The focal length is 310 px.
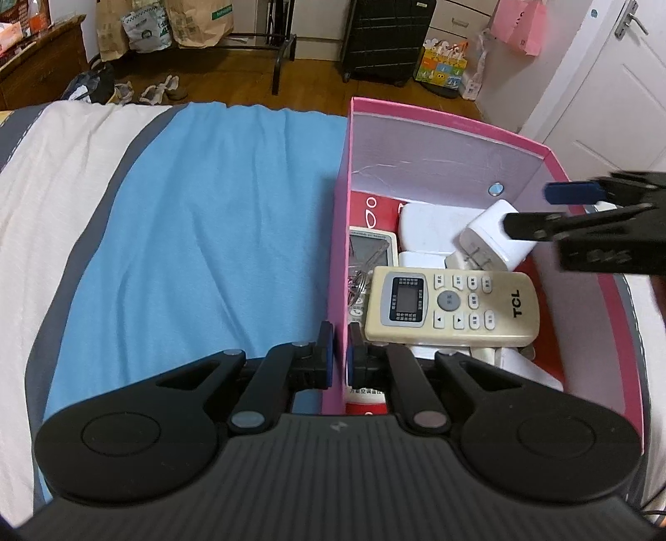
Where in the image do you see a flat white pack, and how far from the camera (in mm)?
(429,227), 261 mm

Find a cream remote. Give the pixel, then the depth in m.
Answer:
[452,308], 0.189 m

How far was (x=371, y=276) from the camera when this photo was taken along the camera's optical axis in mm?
225

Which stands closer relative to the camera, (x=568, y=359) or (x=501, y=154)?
(x=568, y=359)

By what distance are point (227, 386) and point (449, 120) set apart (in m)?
0.252

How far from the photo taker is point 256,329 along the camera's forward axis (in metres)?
0.217

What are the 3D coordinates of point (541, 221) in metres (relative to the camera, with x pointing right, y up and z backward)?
(0.120, 0.021, -0.154)

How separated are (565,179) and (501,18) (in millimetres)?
1382

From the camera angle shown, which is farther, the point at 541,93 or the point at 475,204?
the point at 541,93

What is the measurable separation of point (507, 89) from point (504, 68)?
121 mm

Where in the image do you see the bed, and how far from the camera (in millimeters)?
(208,217), 262 millimeters

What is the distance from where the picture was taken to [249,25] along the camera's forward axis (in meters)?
1.178

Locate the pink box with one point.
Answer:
[341,233]

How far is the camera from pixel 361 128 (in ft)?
0.797

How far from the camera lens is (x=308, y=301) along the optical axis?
0.236 m

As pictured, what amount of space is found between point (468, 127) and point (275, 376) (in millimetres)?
251

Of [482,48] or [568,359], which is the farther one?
[482,48]

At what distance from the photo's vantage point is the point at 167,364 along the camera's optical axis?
18.9 cm

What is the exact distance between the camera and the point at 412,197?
299mm

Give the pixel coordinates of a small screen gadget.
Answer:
[369, 250]

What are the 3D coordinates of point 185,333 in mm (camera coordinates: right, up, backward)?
(-111, -56, -204)

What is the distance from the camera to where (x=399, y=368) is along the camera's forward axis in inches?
3.32
